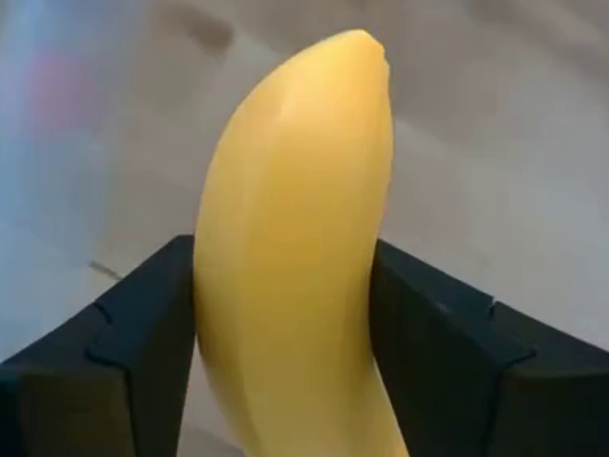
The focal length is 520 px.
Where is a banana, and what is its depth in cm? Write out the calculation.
Position in the image: (295, 195)
Endpoints: (194, 250), (373, 243)
Span in the image = sqrt((373 - 194)**2 + (250 - 243)**2) = 179 px
Actual span ~ 3.2 cm
Depth = focal length * actual span / span in the image = 520 * 3.2 / 179 = 9.3 cm
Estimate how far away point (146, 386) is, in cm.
6.4
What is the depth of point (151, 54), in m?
0.16
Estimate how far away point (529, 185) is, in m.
0.15
